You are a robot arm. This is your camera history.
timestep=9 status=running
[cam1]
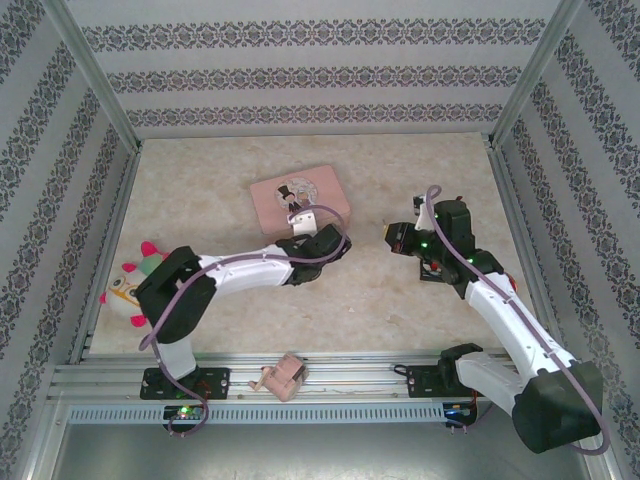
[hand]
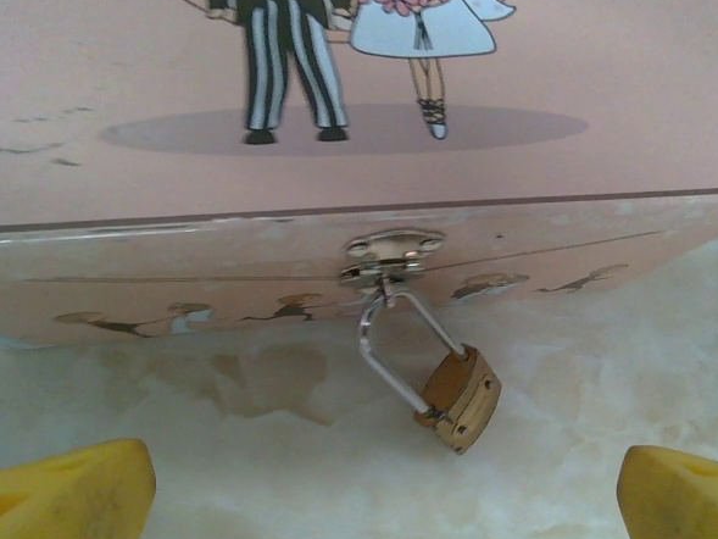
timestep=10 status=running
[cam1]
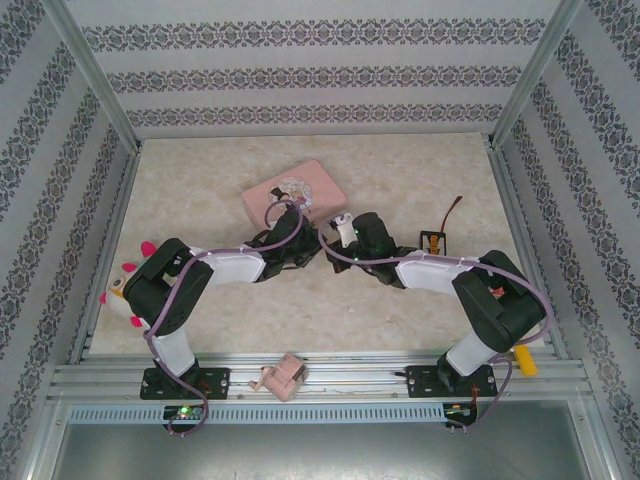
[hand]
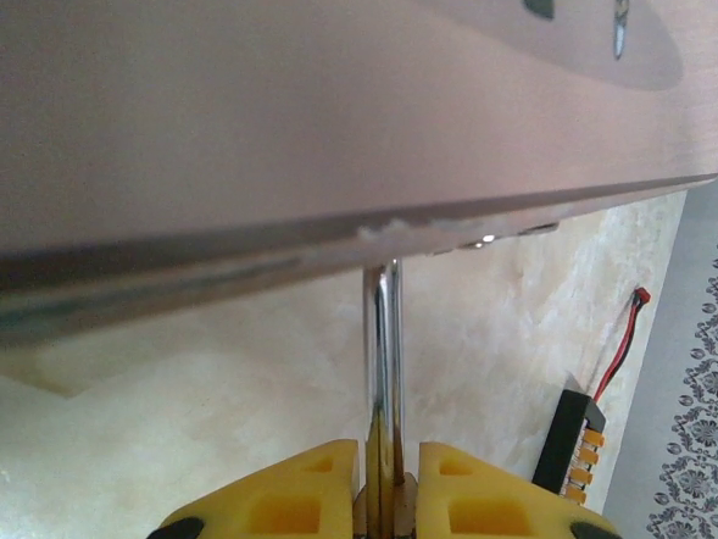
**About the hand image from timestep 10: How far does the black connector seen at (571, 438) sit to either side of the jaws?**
12.6 centimetres right

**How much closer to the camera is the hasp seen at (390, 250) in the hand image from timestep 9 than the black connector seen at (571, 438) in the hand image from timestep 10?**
21.6 centimetres

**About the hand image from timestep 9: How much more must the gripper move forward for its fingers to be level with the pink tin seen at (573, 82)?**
approx. 5.8 centimetres

